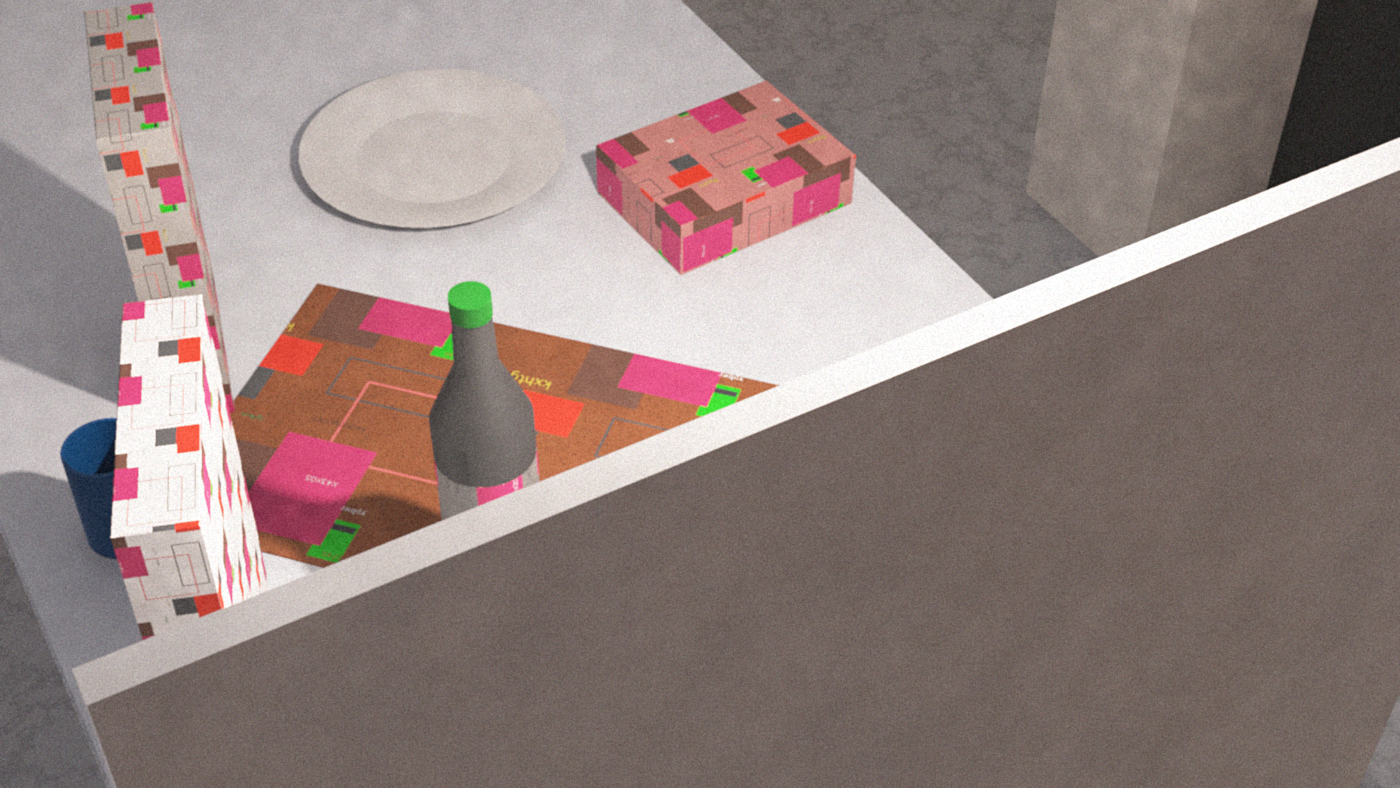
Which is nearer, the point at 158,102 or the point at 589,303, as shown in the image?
the point at 158,102

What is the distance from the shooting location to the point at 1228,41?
106.59 inches

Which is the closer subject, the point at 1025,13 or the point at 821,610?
the point at 821,610

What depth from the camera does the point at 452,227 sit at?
1816 mm

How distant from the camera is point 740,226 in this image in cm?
177.2

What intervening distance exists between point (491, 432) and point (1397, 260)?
2.028ft

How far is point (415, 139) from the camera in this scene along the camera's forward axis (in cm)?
191.1

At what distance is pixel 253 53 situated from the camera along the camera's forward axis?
2028mm

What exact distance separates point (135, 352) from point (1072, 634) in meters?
0.633

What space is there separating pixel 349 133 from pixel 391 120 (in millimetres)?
49

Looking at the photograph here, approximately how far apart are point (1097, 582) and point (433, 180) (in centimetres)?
98.0

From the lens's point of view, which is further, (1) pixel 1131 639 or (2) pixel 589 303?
(2) pixel 589 303

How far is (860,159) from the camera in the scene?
3.220m

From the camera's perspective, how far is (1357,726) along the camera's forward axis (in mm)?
1443

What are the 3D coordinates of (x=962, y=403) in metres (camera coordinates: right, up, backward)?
(0.125, -0.005, -0.894)

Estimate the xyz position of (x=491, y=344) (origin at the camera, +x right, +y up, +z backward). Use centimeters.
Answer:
(-14.5, 3.4, -130.3)

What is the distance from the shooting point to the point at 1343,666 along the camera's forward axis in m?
1.351
